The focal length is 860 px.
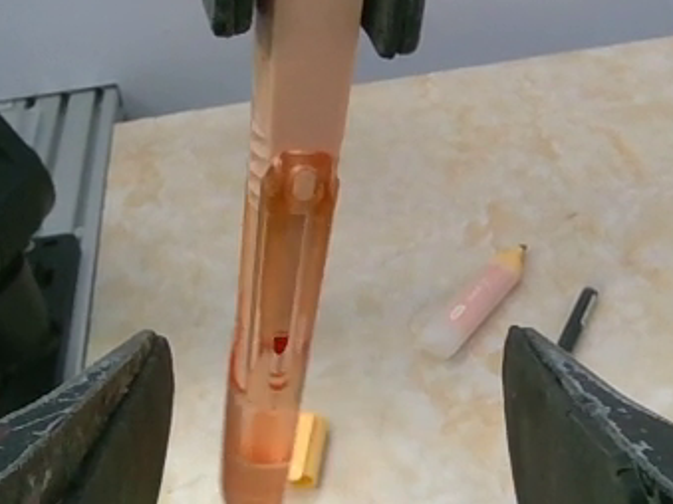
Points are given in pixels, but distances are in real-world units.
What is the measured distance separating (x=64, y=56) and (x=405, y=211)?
354 millimetres

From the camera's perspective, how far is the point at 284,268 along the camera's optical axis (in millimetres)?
131

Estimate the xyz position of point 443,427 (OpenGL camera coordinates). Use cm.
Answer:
(5.6, -9.1, -44.7)

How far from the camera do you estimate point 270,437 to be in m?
0.152

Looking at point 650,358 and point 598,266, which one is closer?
point 650,358

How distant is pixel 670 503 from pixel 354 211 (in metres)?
0.515

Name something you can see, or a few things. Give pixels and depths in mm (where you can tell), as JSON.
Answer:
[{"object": "cap", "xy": [308, 453]}, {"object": "dark pen", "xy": [576, 318], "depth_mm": 485}]

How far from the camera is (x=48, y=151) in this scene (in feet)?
2.266

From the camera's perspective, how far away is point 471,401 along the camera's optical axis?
0.458 meters

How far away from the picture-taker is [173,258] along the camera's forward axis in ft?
1.886

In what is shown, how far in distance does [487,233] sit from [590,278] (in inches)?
2.96

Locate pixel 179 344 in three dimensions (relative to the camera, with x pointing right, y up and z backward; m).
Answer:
(-0.093, -0.055, -0.515)

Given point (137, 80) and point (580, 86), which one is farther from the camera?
point (137, 80)

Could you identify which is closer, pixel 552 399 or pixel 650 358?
pixel 552 399

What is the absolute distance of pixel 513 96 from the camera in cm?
67.9

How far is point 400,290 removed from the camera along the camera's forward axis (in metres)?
0.527

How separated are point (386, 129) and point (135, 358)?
21.69 inches

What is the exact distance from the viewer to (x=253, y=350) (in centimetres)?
14.1
